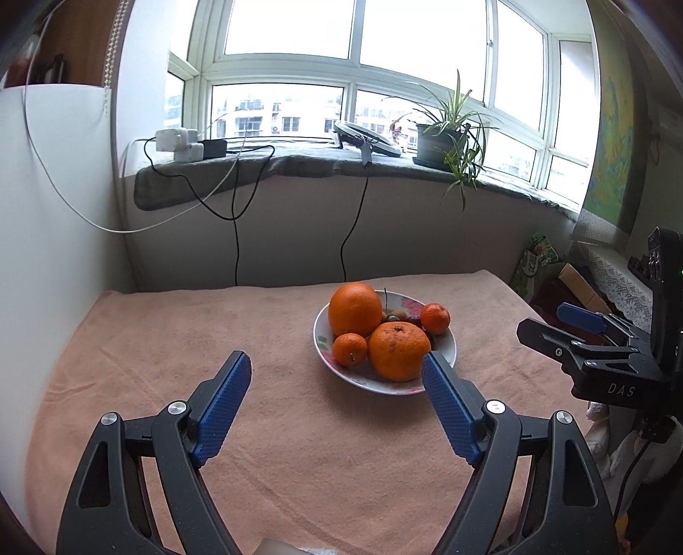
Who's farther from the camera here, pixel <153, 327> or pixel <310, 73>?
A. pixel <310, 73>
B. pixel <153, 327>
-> A.
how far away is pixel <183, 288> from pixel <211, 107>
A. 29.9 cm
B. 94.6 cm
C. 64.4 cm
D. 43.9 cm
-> B.
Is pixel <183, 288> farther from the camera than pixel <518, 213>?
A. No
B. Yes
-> A.
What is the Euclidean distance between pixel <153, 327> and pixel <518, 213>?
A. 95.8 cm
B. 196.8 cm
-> A.
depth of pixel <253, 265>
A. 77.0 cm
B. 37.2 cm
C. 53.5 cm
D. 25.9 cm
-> C.
